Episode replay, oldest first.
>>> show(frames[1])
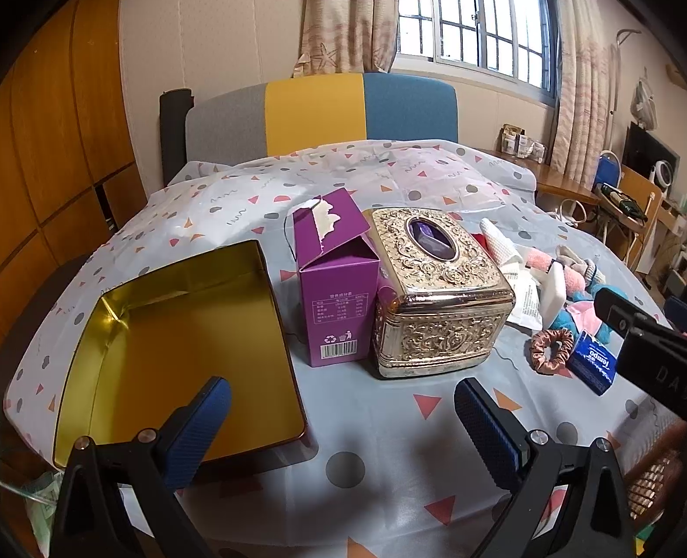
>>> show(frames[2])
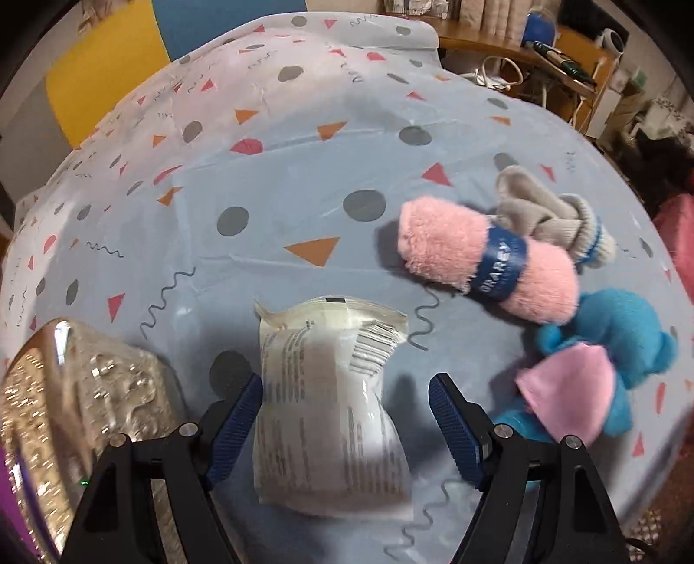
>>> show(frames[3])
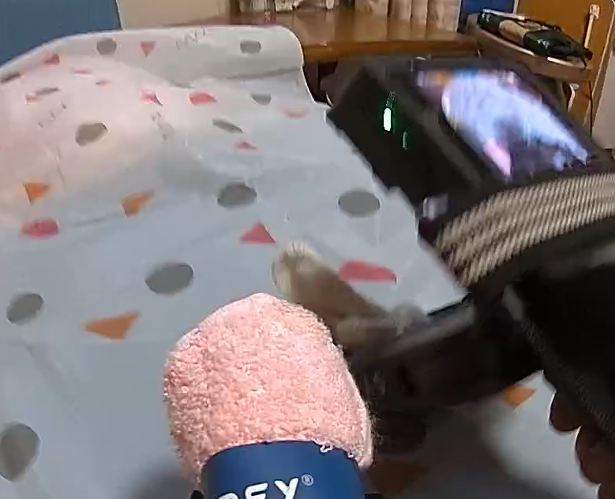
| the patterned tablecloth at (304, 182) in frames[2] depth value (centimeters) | 19.7 |
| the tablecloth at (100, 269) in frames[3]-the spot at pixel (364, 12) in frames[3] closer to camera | tablecloth at (100, 269) in frames[3] |
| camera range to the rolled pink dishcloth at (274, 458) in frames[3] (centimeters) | 9.3 |
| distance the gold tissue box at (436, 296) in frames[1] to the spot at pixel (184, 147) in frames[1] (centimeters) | 125.6 |
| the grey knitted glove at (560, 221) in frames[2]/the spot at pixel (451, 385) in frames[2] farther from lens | grey knitted glove at (560, 221) in frames[2] |
